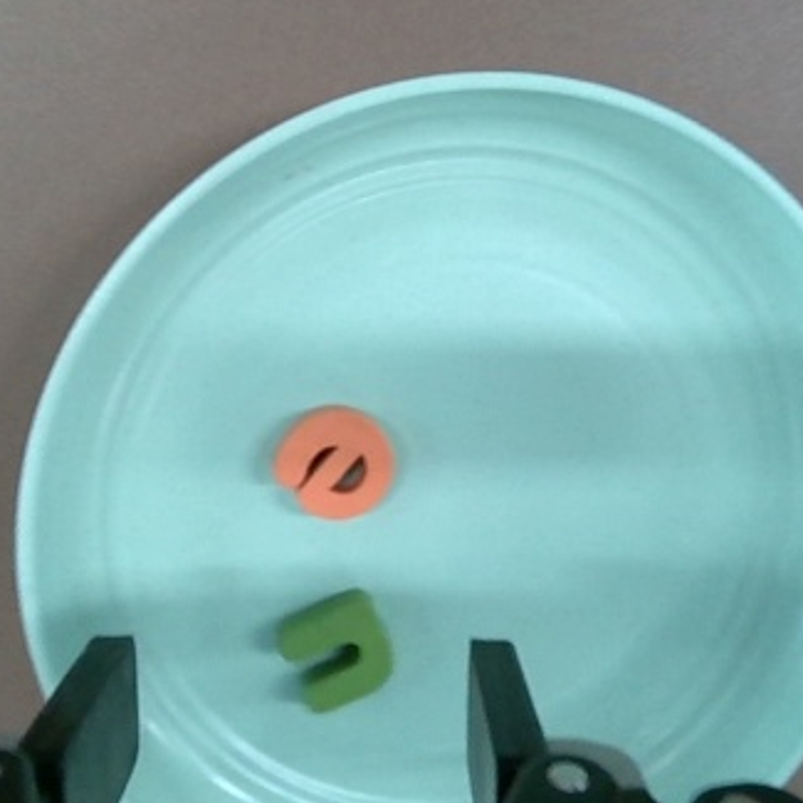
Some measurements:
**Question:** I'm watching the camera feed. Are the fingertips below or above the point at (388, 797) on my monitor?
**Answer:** above

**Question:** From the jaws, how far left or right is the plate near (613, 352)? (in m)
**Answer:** 0.069 right

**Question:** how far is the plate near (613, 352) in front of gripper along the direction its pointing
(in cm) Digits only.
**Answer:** 6.9

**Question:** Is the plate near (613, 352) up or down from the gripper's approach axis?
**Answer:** up

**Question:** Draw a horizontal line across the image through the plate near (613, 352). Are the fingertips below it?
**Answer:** yes

